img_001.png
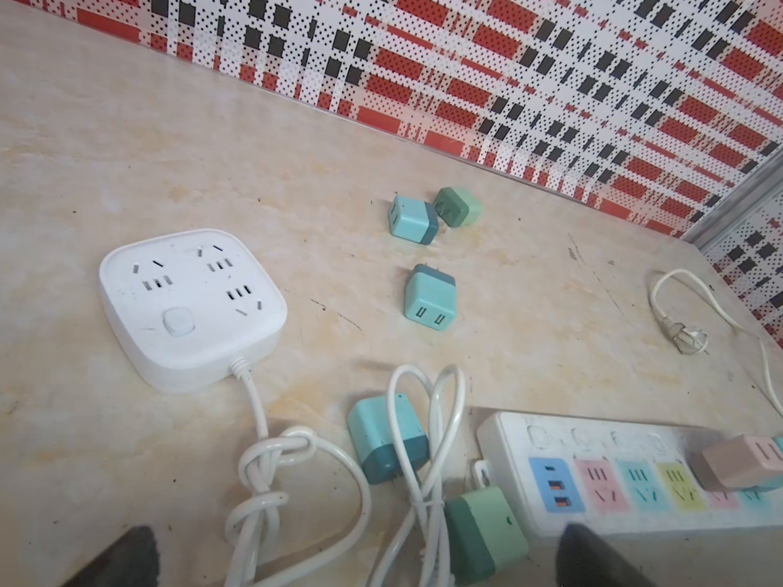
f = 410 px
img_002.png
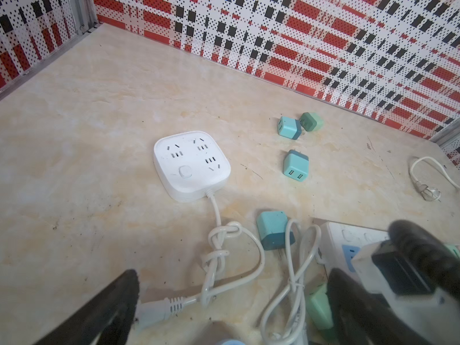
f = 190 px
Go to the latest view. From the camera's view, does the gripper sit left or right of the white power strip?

Left

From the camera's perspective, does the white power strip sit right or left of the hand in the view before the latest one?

Right

